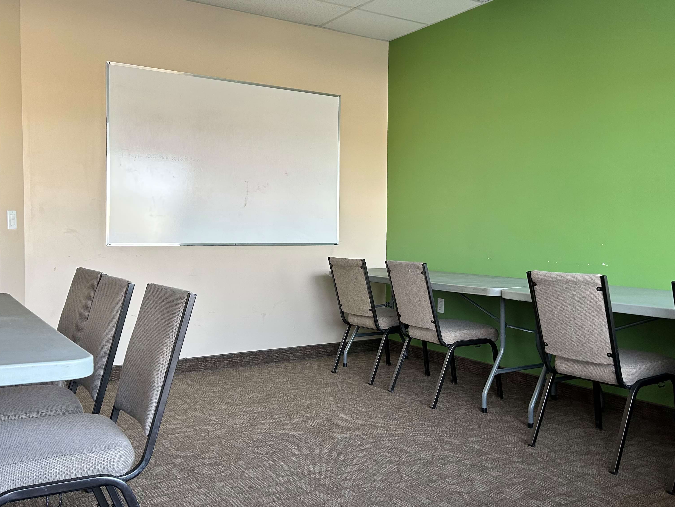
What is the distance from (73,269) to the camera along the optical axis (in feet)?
13.8

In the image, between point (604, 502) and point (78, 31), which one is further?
point (78, 31)

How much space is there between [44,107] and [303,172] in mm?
1865

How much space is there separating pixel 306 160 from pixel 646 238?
2591 mm

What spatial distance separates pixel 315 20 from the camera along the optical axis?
4856 mm

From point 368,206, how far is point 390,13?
1542 millimetres

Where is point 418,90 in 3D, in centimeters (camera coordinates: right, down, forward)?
(66, -132, 512)

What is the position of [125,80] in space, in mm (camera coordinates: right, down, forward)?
(-1417, -1160, 4311)

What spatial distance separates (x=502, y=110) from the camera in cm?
435

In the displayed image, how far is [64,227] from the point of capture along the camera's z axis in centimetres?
414

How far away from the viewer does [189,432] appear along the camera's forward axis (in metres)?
3.19

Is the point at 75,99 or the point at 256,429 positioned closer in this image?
the point at 256,429

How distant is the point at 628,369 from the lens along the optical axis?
269cm

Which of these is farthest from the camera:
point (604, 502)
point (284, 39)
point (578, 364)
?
point (284, 39)

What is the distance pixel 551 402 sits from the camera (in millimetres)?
3784

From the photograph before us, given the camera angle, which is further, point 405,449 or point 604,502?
point 405,449

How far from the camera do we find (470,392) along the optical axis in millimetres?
4029

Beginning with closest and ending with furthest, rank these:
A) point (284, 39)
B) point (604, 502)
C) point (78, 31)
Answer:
point (604, 502) < point (78, 31) < point (284, 39)

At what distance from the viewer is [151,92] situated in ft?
14.4

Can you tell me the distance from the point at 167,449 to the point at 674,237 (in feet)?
9.05

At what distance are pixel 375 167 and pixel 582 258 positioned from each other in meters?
2.14

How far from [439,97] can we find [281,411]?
8.90 feet

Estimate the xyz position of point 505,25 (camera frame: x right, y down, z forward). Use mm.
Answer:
(1153, -1561, 4332)
